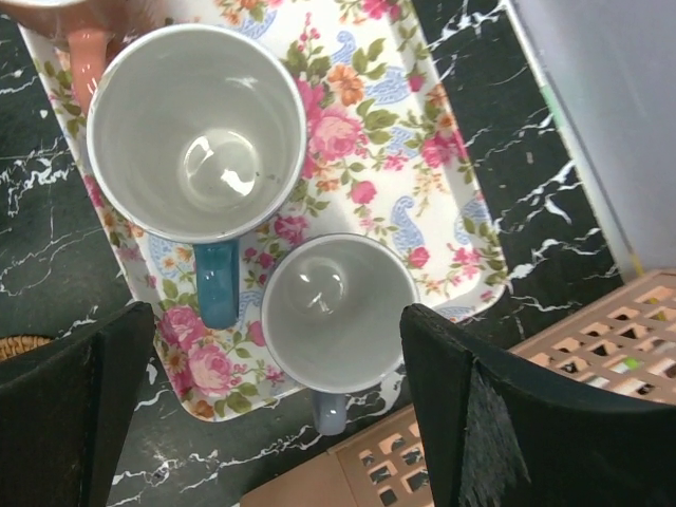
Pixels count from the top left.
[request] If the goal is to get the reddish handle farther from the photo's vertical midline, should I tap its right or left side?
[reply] right
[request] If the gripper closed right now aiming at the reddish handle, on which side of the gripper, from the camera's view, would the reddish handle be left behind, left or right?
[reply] left
